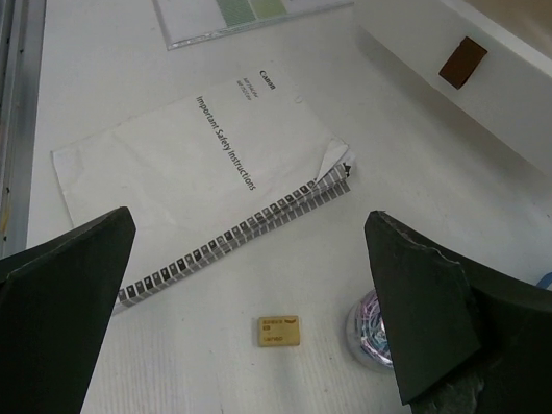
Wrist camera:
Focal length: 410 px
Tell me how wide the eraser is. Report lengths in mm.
22
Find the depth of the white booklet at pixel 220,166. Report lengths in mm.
400
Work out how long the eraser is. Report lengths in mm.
32
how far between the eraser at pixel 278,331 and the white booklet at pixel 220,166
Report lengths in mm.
162
